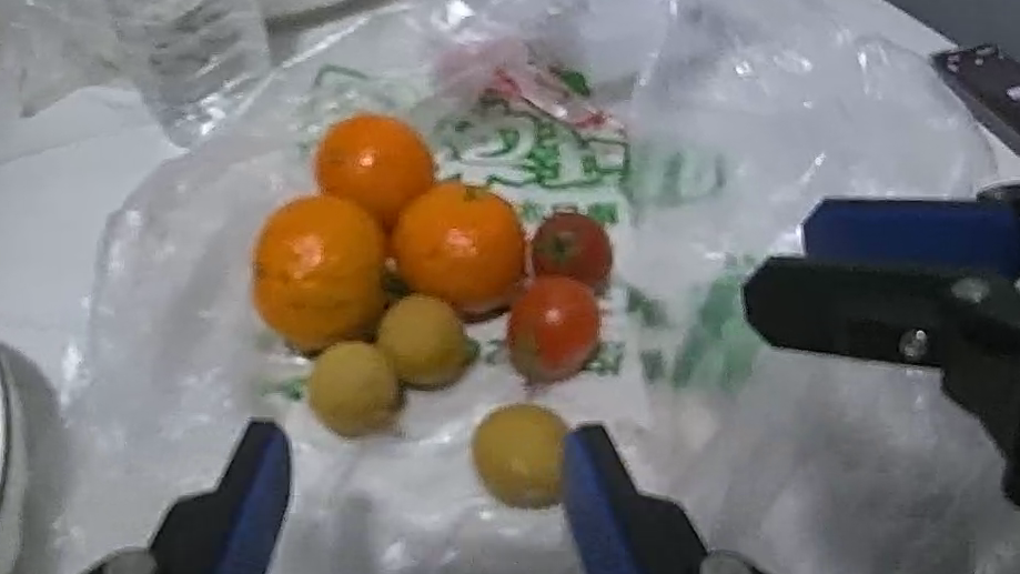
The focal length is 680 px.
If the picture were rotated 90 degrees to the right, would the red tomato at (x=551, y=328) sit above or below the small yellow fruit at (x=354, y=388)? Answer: below
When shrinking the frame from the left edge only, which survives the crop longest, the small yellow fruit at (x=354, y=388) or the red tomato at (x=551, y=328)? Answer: the red tomato
